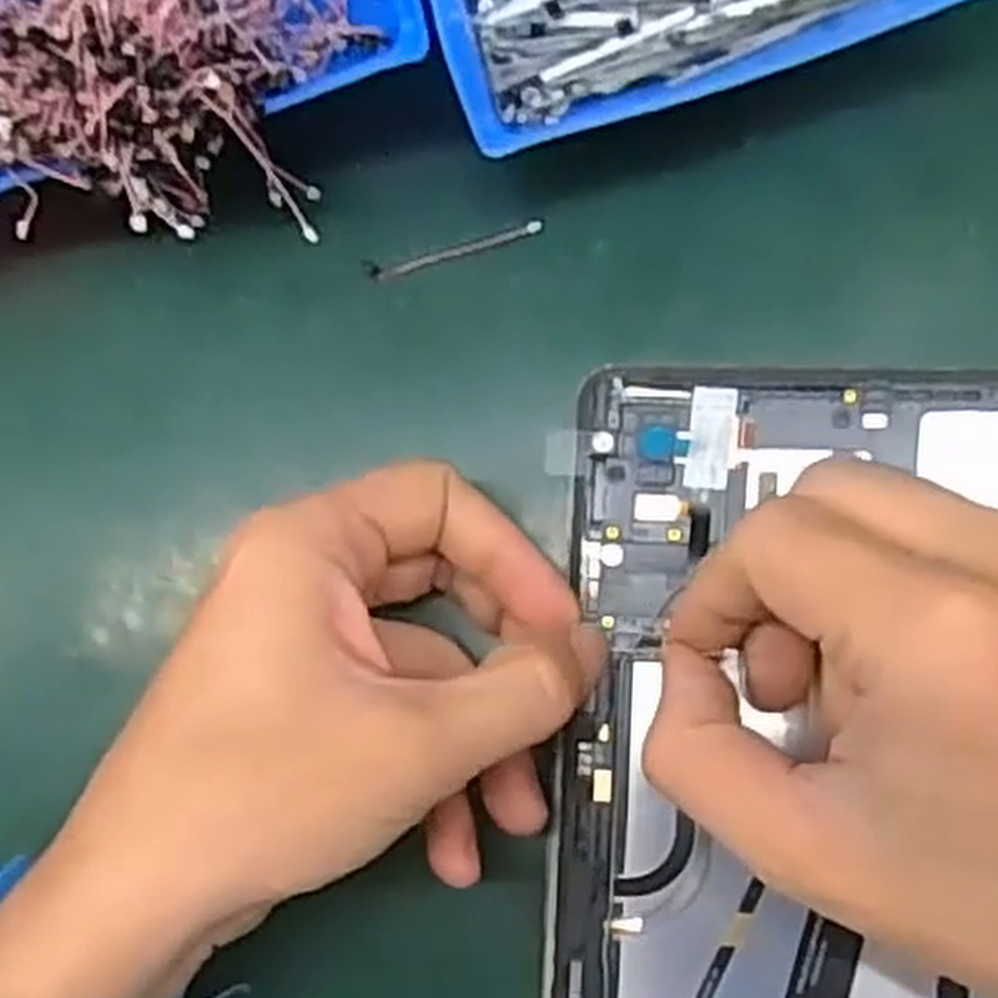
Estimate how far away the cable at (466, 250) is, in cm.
30.9
